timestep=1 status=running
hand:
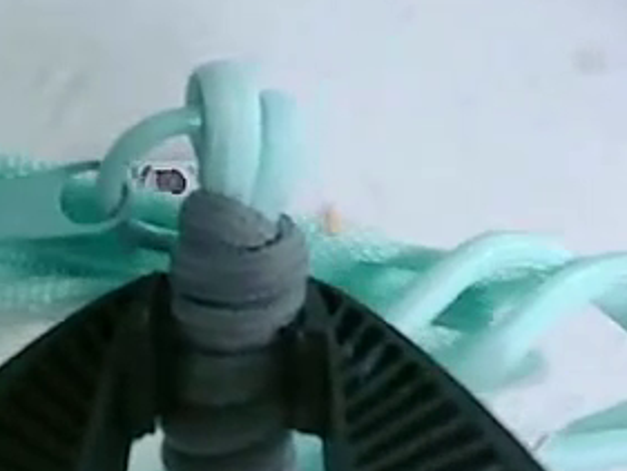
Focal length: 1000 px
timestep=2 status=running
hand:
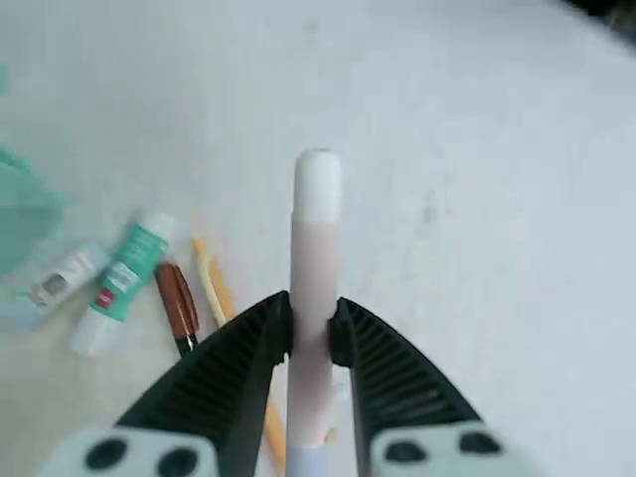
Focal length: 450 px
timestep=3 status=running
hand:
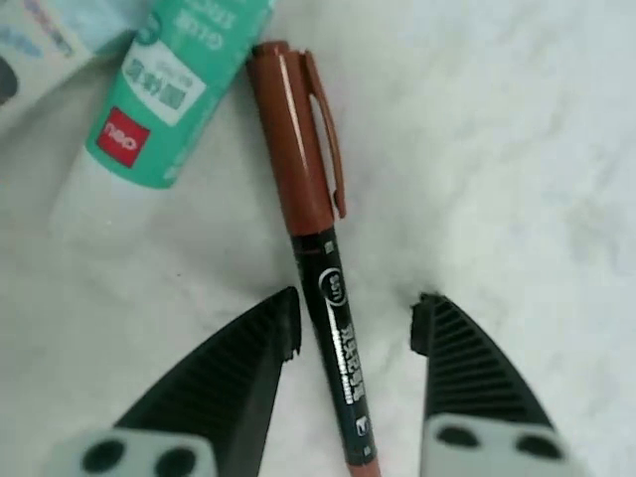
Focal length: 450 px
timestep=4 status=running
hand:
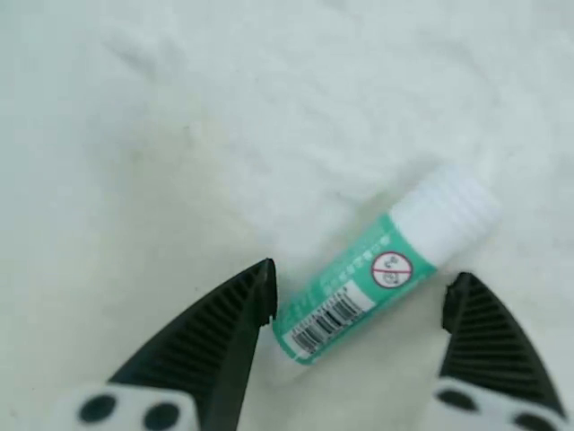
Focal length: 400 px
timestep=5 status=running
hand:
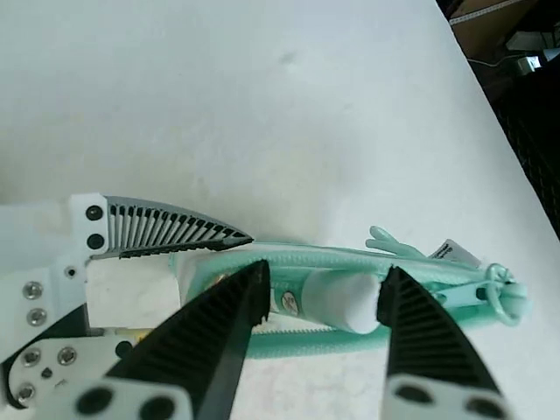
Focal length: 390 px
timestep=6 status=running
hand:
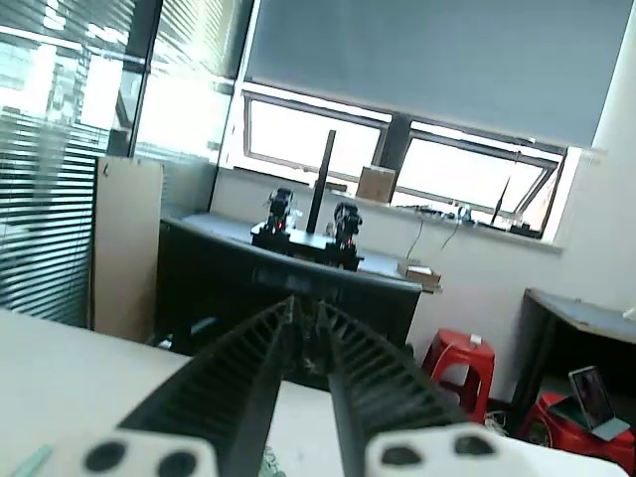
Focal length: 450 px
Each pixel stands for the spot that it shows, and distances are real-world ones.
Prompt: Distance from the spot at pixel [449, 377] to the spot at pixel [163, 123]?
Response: 165.7 cm

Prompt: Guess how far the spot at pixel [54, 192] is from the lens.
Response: 105.9 cm

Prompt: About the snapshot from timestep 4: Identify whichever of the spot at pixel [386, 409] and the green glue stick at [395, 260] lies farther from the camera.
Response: the spot at pixel [386, 409]

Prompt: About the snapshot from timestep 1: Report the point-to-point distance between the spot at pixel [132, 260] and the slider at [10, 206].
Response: 2.1 cm

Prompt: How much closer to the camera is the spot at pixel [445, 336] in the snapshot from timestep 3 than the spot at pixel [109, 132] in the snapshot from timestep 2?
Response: 14.7 cm

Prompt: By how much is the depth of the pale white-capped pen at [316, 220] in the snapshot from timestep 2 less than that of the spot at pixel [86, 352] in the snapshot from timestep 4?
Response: 5.9 cm

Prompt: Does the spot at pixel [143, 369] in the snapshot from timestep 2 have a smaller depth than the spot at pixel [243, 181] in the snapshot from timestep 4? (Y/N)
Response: N

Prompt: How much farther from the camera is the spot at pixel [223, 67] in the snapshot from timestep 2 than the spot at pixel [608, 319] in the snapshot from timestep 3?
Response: 13.7 cm

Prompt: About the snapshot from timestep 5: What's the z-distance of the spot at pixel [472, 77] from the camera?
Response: 39.7 cm

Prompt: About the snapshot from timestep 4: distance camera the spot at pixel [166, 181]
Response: 15.0 cm

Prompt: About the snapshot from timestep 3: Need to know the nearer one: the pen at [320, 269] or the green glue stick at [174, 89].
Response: the green glue stick

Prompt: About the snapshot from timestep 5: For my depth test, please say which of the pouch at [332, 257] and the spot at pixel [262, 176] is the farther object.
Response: the spot at pixel [262, 176]

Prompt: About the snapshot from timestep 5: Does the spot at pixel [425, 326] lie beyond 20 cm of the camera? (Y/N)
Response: N

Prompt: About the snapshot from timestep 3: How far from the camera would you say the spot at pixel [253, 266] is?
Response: 12.3 cm

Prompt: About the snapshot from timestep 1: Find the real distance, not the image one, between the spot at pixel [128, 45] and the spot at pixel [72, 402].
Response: 27.1 cm

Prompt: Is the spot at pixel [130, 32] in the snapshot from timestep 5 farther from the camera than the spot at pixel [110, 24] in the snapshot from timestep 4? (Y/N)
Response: Y

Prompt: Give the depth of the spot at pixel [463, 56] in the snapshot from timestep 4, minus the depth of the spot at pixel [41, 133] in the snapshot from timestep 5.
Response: -17.6 cm

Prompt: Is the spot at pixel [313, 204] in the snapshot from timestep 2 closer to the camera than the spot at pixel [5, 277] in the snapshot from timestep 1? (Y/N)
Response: Y

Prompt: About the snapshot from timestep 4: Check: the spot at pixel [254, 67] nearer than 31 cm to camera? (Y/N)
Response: Y

